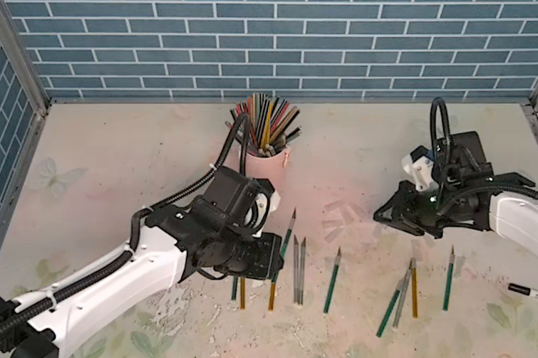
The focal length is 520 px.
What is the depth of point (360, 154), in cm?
114.0
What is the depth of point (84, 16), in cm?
109.3
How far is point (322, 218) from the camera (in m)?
1.031
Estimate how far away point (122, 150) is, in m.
1.141
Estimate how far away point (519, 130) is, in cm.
121.1
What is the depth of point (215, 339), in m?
0.881
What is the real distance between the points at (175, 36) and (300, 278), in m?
0.572
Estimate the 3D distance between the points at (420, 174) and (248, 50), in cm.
49.7
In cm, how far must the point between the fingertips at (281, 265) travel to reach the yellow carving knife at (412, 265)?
27.7
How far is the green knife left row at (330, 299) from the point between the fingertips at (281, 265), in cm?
14.9
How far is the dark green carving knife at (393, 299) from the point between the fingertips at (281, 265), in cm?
23.2
